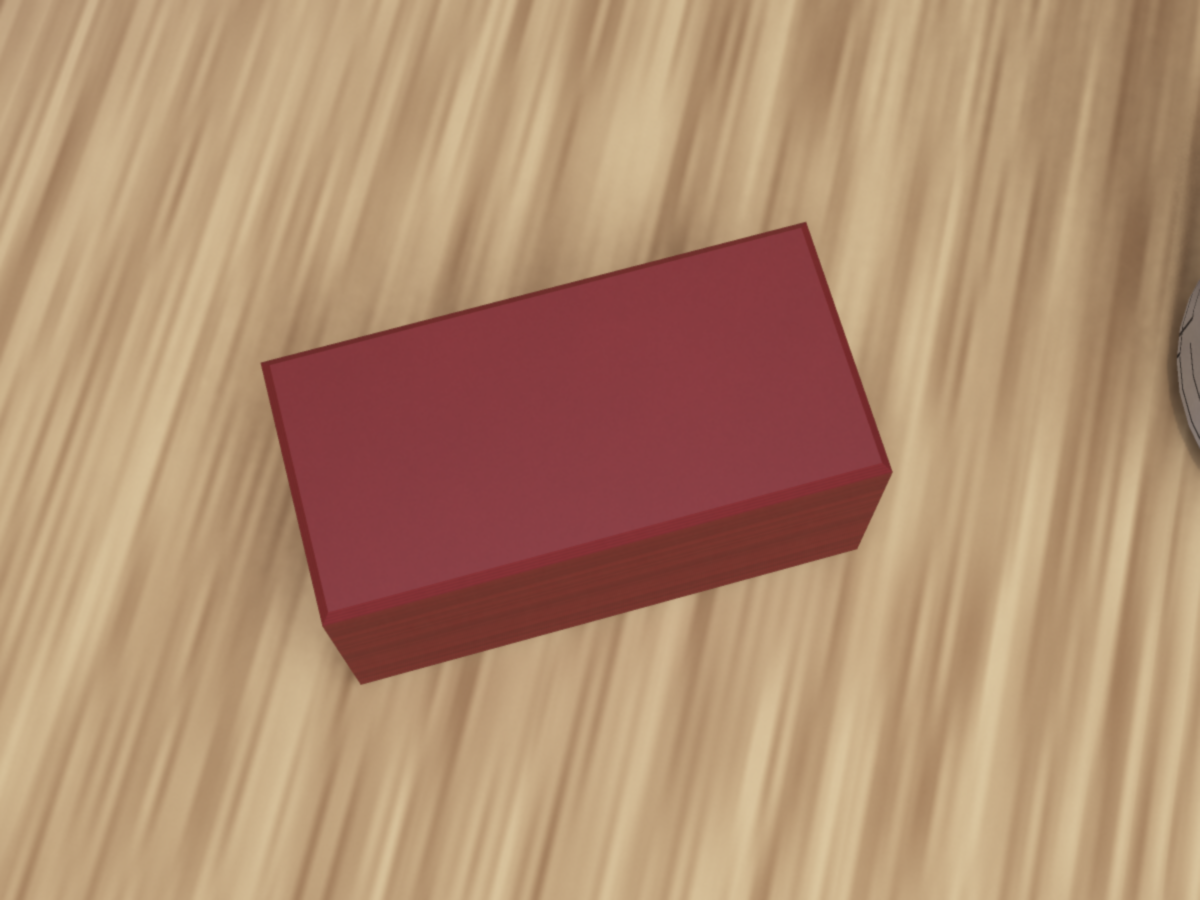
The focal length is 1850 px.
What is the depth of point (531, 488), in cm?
24.7
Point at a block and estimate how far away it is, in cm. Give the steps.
Pixel: (576, 452)
Endpoints: (299, 526), (861, 381)
Span in the image = √((861 − 299)² + (526 − 381)²) = 580 px
Physical span ≈ 7.8 cm
Depth = focal length × physical span ÷ span in the image = 1850 × 7.8 ÷ 580 = 24.9 cm
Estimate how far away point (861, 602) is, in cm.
28.4
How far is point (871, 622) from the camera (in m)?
0.28
